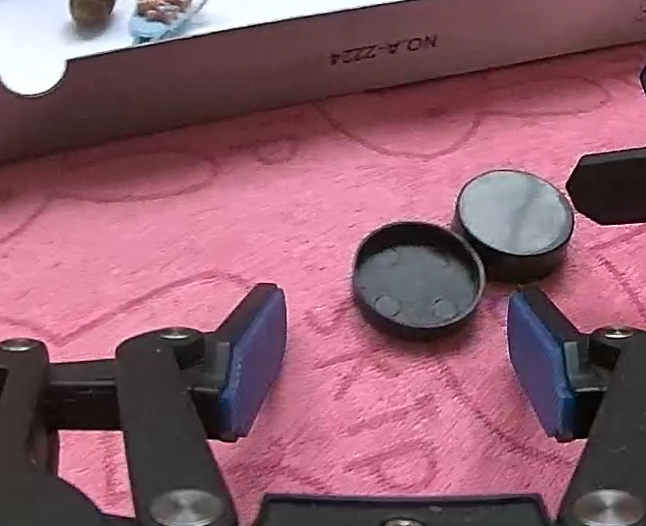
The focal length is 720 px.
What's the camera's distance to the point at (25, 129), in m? 0.205 metres
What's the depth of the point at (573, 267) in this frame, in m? 0.190 metres
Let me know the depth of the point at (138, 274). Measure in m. 0.189 metres
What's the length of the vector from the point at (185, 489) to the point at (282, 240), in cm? 13.1 centimetres
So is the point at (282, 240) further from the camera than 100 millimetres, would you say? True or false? True
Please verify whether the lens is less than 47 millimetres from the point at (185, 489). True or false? False
